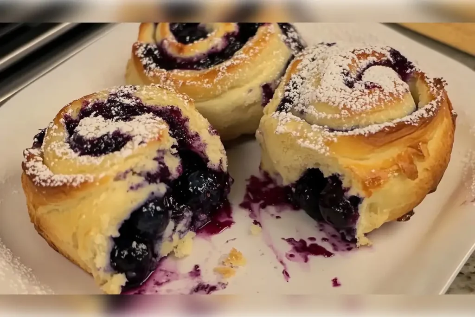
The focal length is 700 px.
What depth would a depth sensor at the camera report for the whole blueberry at (338, 205)?
Estimated at 0.275 m.

Can you tell if the blueberry roll at (124, 181) is more than 0.1 m away from the camera? Yes or no?
yes

Taking depth into account, what's the distance between the blueberry roll at (124, 181) and the whole blueberry at (338, 205)?
About 0.084 m.

I need to know which is nearer the camera, the surface at (62, 192) or the surface at (223, 71).
It looks like the surface at (62, 192) is nearer.

